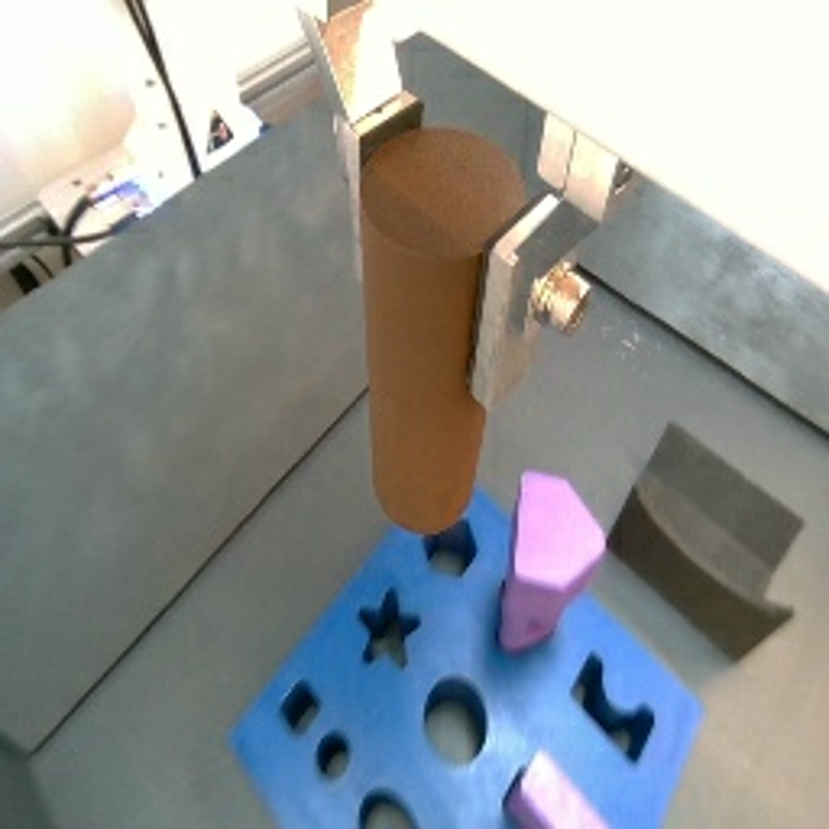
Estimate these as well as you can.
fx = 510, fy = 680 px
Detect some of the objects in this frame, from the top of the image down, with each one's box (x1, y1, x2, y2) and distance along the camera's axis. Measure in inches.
1. dark gray curved block: [609, 424, 803, 657], 17.9 in
2. purple block: [499, 470, 606, 651], 11.3 in
3. blue shape sorter board: [233, 492, 703, 829], 13.5 in

